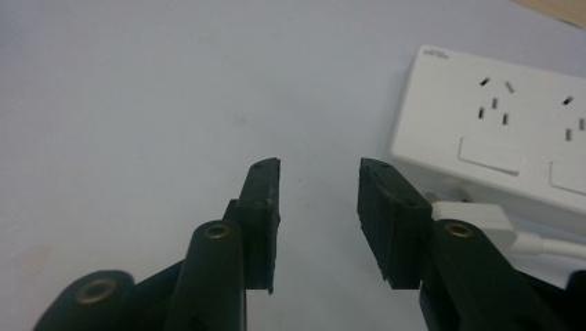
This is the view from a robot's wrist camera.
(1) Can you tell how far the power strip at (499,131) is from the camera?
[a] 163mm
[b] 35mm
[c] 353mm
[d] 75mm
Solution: [a]
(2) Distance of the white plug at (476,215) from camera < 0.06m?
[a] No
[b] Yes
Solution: [a]
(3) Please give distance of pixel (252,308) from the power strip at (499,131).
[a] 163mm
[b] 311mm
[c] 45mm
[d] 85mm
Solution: [a]
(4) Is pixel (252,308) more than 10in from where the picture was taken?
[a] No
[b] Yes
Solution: [a]
